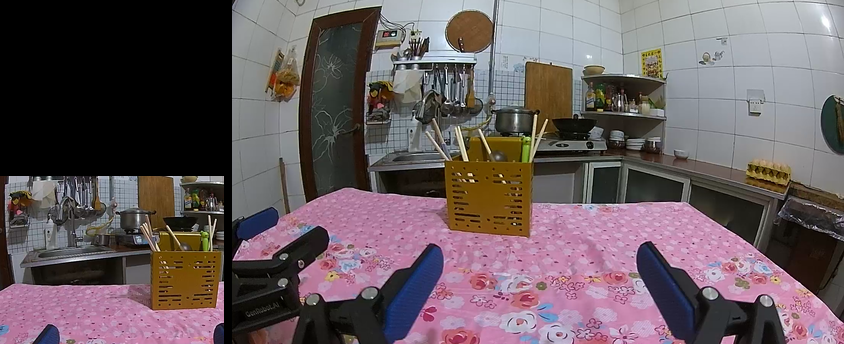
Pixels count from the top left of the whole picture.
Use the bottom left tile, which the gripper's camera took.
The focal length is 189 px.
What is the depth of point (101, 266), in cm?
121.4
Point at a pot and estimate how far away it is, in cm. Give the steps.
Pixel: (135, 218)
Opposite edges: (120, 223), (155, 211)
Size in the image = sqrt((155 - 120)^2 + (223 - 211)^2) = 37 px
True size ≈ 29.3 cm
Depth = focal length * true size / size in the image = 189 * 29.3 / 37 = 149.7 cm
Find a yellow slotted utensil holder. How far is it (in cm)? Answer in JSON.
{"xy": [186, 279], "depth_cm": 39.6}
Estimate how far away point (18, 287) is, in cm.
52.7
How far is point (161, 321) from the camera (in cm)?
35.5
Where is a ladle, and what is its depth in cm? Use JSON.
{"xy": [182, 245], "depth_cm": 44.2}
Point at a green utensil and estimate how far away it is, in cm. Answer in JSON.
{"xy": [205, 239], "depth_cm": 43.9}
